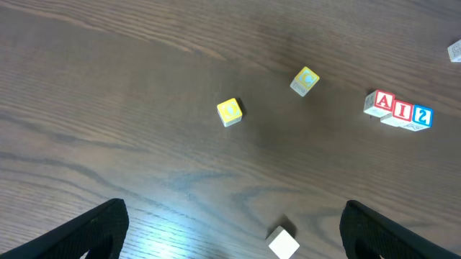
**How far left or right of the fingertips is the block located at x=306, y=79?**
right by 0.115 m

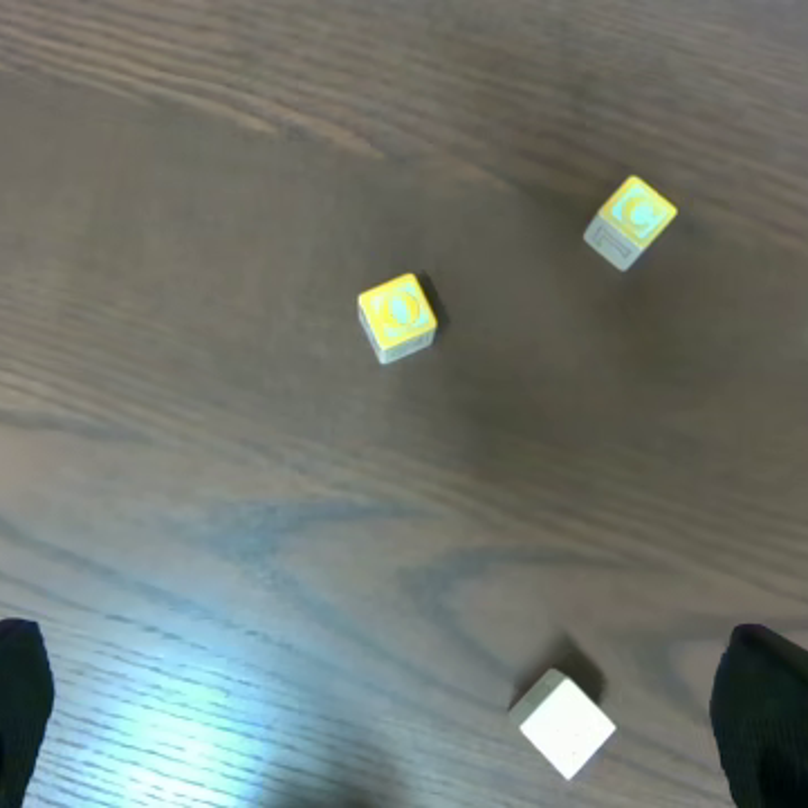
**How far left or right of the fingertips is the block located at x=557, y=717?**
right by 0.078 m

